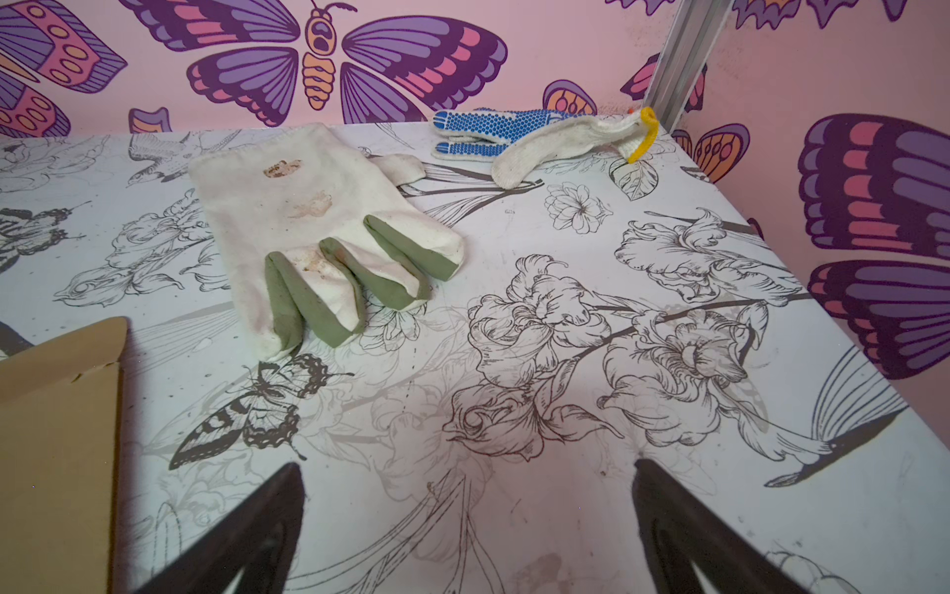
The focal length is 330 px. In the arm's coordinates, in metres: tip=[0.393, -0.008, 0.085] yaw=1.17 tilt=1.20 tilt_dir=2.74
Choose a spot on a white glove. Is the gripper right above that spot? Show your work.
White glove: at (311, 221)
Going straight down, the gripper lands at: (468, 530)
Error right in the image: about -0.125 m
Error up in the image: about 0.188 m
Image right, in the arm's axes = (cos(yaw), sin(yaw)) = (cos(1.17), sin(1.17)) = (0.390, 0.921)
Image up, in the arm's axes = (-sin(yaw), cos(yaw)) = (-0.921, 0.390)
Move = error right * image right + error up * image up = -0.125 * (0.390, 0.921) + 0.188 * (-0.921, 0.390) = (-0.222, -0.042) m
Goal = tip + move = (0.393, -0.008) + (-0.222, -0.042) = (0.171, -0.050) m
Distance to move = sqrt((-0.222)^2 + (-0.042)^2) = 0.226 m
Lined up (within 0.02 m)? 0.226 >= 0.02, so no
